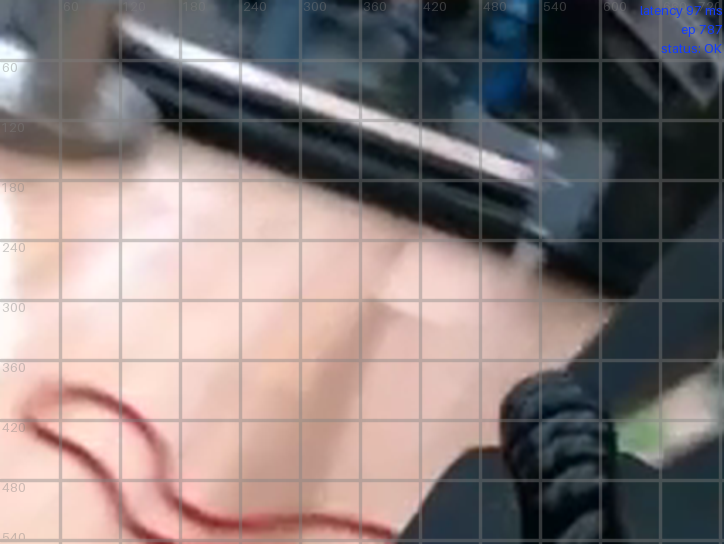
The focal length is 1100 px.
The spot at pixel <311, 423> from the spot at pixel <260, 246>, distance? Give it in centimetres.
Roughly 15.0cm.
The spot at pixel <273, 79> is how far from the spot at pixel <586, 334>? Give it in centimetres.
Looks like 31.3cm.
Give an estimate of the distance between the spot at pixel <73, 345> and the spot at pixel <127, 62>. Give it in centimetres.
The distance is about 31.0cm.
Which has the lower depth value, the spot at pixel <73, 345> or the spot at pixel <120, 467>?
The spot at pixel <120, 467> is closest.
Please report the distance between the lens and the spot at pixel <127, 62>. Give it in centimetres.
About 67.8cm.
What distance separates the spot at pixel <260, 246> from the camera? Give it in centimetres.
Somewhere near 53.4cm.
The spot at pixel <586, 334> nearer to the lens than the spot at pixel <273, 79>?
yes
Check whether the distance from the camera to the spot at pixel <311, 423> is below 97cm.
yes
